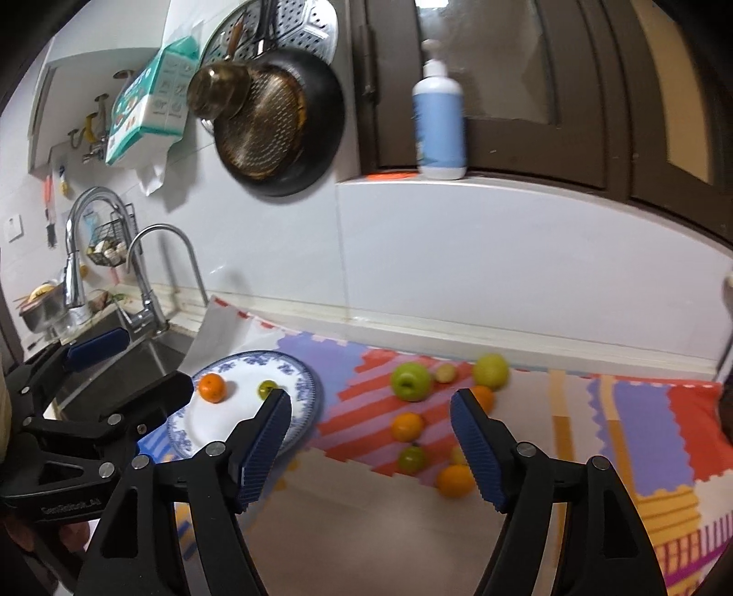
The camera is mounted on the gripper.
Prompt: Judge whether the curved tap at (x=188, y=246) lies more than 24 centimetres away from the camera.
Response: yes

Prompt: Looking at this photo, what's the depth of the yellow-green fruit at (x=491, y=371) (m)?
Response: 0.316 metres

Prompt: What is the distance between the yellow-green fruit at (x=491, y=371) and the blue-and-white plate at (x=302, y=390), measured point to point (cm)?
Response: 23.9 centimetres

